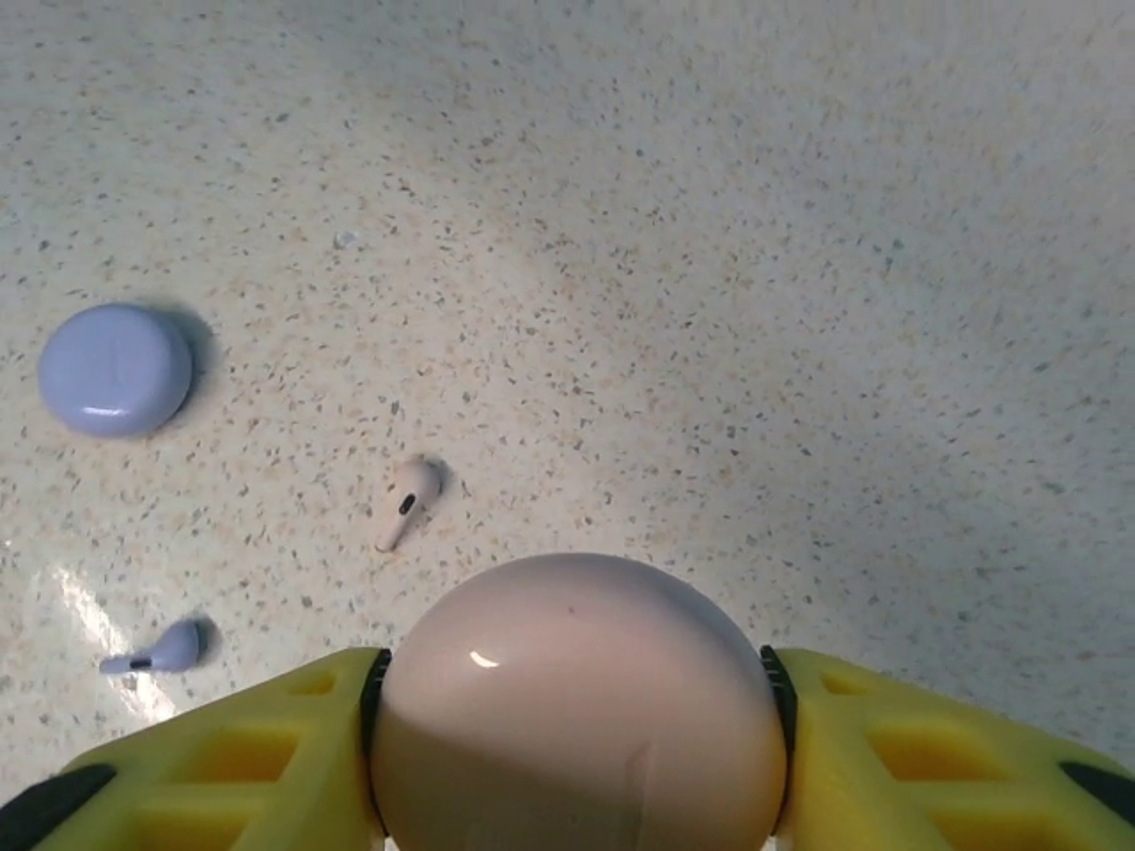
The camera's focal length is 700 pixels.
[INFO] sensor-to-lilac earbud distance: 22.2 cm
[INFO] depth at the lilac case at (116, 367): 23.8 cm
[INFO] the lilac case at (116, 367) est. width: 5.0 cm
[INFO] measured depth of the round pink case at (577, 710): 7.1 cm
